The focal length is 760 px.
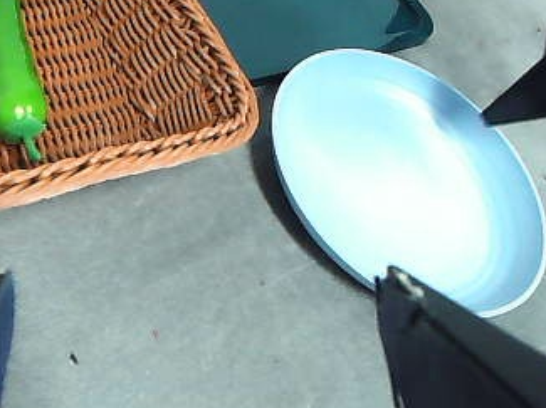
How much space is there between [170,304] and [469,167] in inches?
10.37

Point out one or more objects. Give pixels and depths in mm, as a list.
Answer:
- pepper (7, 51): 373 mm
- blue plate (405, 177): 523 mm

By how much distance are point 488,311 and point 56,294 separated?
0.252 m

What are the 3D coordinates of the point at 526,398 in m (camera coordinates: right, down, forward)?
(0.028, 0.022, 0.091)

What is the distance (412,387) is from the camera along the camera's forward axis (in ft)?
0.393

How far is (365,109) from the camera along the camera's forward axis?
539mm

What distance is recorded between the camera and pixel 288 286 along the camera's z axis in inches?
17.02

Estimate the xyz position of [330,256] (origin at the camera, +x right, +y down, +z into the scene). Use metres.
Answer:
(0.033, 0.030, 0.456)

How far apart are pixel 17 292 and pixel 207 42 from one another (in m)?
0.165

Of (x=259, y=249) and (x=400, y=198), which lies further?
(x=400, y=198)

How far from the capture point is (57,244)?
14.94 inches

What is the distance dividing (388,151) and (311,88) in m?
0.071

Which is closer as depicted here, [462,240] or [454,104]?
[462,240]

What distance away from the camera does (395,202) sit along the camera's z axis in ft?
1.659

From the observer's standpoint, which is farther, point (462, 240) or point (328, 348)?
point (462, 240)

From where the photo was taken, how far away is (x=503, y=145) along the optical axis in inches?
21.60

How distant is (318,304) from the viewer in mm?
435

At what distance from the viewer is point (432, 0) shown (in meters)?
0.660
